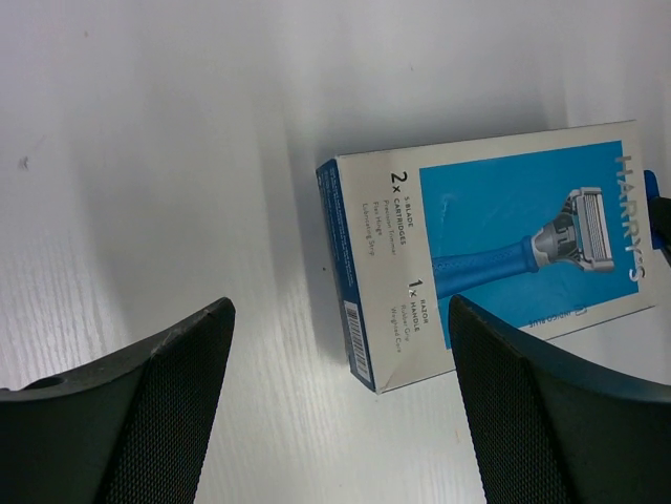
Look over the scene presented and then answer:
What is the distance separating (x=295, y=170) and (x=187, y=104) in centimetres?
5.7

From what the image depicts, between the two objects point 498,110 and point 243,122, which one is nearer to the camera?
point 243,122

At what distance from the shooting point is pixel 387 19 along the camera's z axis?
224mm

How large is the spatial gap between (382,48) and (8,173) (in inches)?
7.23

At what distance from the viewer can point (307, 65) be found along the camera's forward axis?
0.676 feet

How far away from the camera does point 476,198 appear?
205 millimetres

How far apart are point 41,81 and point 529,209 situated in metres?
0.228

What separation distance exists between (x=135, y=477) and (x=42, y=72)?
0.521 feet

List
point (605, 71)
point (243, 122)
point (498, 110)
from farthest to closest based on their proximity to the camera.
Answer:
point (605, 71)
point (498, 110)
point (243, 122)

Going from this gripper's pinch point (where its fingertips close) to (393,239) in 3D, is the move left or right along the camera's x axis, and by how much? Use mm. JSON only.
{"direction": "right", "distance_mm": 26}

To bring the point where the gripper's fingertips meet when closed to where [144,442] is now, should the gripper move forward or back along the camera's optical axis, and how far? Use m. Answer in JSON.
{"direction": "back", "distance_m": 0.067}

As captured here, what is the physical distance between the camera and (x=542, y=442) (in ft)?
0.257

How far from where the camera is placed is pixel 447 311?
20.0 cm

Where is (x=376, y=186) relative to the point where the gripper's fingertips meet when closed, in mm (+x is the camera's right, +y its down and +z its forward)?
(18, -49, 37)

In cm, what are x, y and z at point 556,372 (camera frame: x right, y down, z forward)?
(4.2, 2.3, 7.9)

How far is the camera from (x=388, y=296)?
0.624ft

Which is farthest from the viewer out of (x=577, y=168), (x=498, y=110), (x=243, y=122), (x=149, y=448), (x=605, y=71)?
(x=605, y=71)

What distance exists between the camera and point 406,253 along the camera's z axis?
193mm

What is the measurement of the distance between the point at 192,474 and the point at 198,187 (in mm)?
121

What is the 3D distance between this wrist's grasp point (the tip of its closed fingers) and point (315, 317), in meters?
0.069

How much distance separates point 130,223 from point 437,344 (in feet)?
0.489

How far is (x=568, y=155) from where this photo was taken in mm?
223

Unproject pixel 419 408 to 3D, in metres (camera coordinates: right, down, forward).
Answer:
(0.048, 0.095, 0.250)

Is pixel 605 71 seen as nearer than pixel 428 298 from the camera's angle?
No

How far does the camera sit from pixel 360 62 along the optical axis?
219mm

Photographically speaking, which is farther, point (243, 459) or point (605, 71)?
point (605, 71)

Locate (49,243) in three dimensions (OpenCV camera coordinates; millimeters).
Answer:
(-117, -4, 163)
